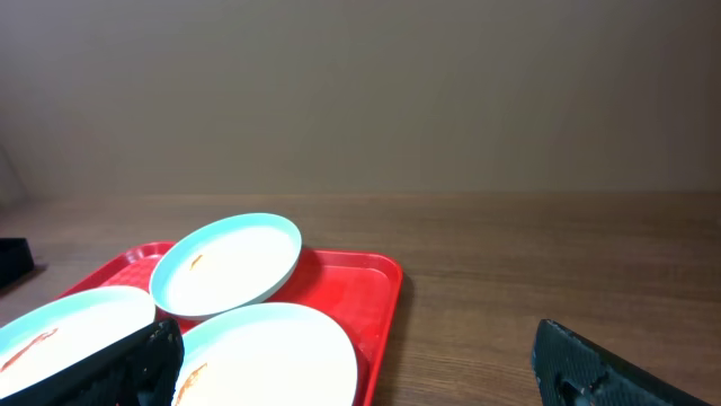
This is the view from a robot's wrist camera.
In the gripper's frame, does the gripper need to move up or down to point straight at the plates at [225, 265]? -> down
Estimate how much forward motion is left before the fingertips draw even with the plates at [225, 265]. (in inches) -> 12.3
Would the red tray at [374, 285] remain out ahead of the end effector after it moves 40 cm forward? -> no
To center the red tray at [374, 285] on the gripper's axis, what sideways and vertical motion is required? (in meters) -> 0.017 to the right; 0.178 down
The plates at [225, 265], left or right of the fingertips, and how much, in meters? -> 0.168 to the left
